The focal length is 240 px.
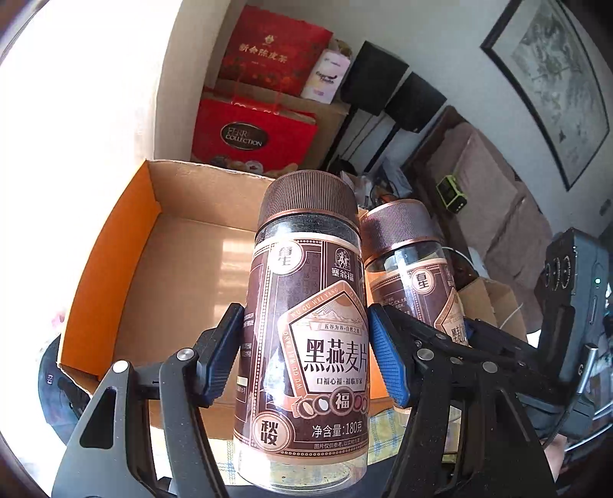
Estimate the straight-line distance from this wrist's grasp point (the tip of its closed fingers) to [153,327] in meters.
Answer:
0.18

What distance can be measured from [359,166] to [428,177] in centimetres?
33.9

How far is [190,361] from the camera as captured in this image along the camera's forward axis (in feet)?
0.23

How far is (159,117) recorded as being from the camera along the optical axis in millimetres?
218

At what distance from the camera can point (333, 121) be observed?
0.59 metres

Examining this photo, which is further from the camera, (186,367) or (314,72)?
(314,72)

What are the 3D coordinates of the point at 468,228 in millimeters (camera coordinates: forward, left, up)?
(910, -768, 83)

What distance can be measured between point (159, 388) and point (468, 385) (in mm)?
105

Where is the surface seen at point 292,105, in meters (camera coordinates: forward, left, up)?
(0.531, 0.031, 0.364)

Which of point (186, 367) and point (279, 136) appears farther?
point (279, 136)

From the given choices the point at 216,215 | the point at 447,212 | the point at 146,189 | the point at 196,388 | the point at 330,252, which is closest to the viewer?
the point at 196,388

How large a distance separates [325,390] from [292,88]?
2.039ft

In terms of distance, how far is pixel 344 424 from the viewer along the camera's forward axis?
0.07m

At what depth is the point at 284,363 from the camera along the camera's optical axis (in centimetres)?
7.8

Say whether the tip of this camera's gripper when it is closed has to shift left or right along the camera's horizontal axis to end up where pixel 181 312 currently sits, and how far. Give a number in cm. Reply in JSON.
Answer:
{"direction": "left", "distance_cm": 13.6}

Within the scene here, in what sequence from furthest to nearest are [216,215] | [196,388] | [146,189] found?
[216,215] → [146,189] → [196,388]

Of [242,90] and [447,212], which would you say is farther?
[447,212]

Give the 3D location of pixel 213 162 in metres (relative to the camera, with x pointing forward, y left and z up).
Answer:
(0.557, 0.238, 0.218)

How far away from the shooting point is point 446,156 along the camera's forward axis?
887 mm

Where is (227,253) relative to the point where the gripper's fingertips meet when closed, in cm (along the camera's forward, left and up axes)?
(16.3, 9.9, 2.5)

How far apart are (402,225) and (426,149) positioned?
1070 mm

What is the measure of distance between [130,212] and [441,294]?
290 mm

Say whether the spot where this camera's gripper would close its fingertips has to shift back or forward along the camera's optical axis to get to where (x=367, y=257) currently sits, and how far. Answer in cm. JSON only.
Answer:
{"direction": "forward", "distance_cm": 3.4}

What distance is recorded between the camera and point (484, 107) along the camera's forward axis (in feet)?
2.52

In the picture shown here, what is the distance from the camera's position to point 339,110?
58.7 cm

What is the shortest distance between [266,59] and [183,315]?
552mm

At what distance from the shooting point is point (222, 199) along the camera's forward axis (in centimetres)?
27.7
